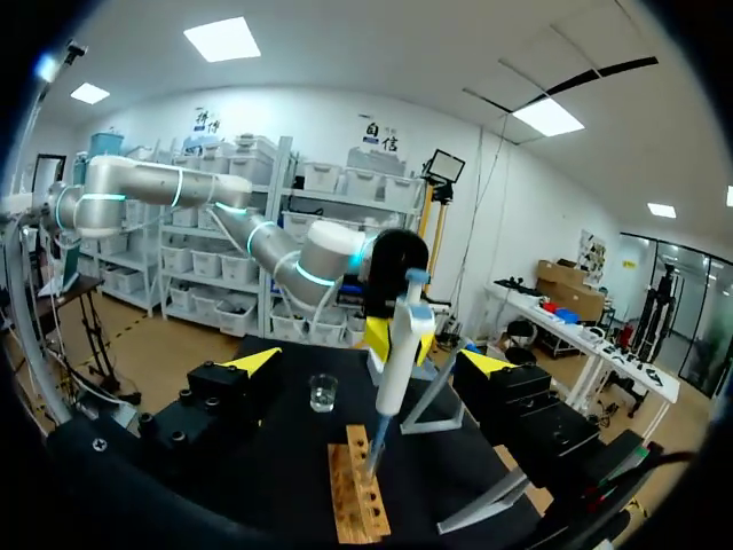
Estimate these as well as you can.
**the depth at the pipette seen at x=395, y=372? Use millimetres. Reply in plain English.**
The distance between the lens and the pipette seen at x=395, y=372 is 190 mm.

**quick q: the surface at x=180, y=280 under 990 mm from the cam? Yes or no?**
no

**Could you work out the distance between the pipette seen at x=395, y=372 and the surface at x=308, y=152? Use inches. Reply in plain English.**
The direct distance between the pipette seen at x=395, y=372 and the surface at x=308, y=152 works out to 95.3 in.

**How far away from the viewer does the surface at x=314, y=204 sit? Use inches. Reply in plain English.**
From the lens, the surface at x=314, y=204 is about 85.1 in away.

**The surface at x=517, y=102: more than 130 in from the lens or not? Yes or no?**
no

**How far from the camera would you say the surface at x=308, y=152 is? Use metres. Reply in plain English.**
In this image, the depth of the surface at x=308, y=152 is roughly 2.169 m.

